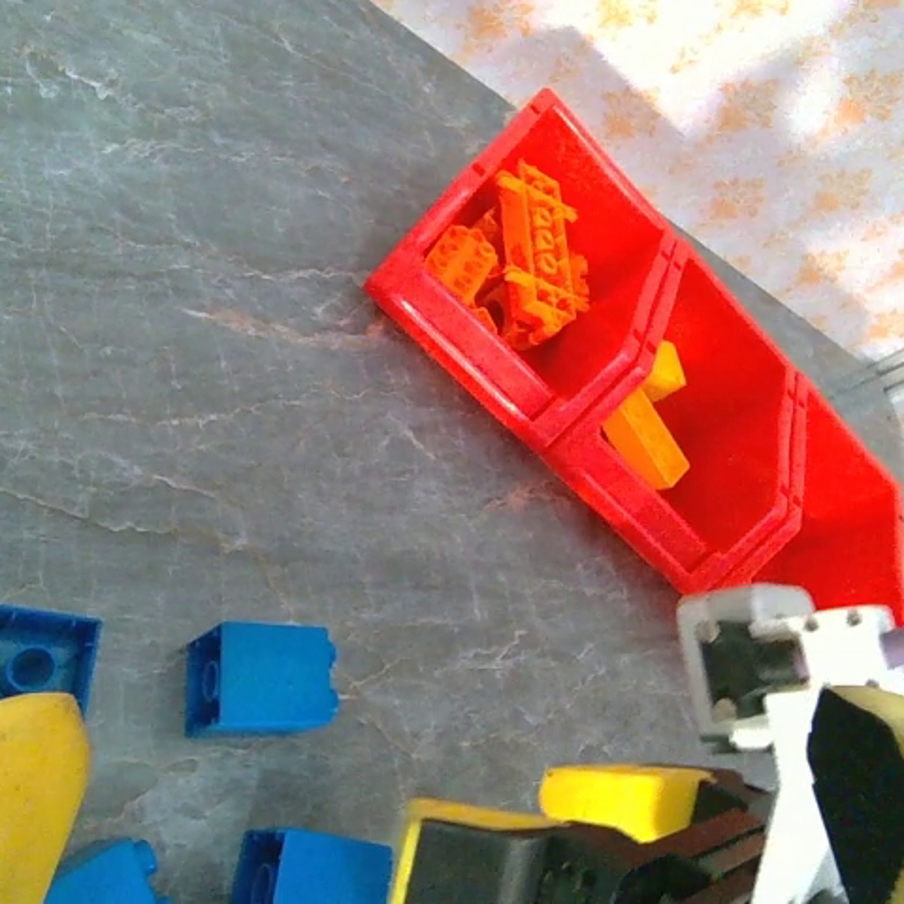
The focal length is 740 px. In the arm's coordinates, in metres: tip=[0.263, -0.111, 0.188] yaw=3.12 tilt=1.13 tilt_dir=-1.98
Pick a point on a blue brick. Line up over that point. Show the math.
Blue brick: at (258, 680)
Where the gripper would land: (71, 821)
Gap right in the image ≈ 0.039 m
Gap up in the image ≈ 0.041 m
Image right, in the arm's axes = (cos(yaw), sin(yaw)) = (cos(3.12), sin(3.12)) = (-1.000, 0.022)
Image up, in the arm's axes = (-sin(yaw), cos(yaw)) = (-0.022, -1.000)
Move = gap right * image right + gap up * image up = 0.039 * (-1.000, 0.022) + 0.041 * (-0.022, -1.000) = (-0.040, -0.040) m
New position = tip + move = (0.263, -0.111) + (-0.040, -0.040) = (0.223, -0.151) m
Distance to move = sqrt((-0.040)^2 + (-0.040)^2) = 0.057 m
Lined up before the move (within 0.02 m)? 0.057 >= 0.02, so no
